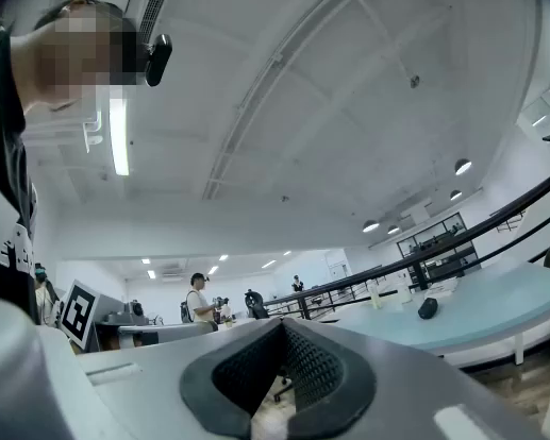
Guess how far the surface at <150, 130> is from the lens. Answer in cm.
206.5cm
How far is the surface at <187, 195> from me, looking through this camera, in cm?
344.6cm
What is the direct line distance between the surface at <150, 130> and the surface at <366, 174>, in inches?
207.1in
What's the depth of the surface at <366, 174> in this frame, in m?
4.426m
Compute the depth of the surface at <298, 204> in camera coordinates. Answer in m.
5.132m
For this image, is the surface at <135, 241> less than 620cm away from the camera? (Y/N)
Y
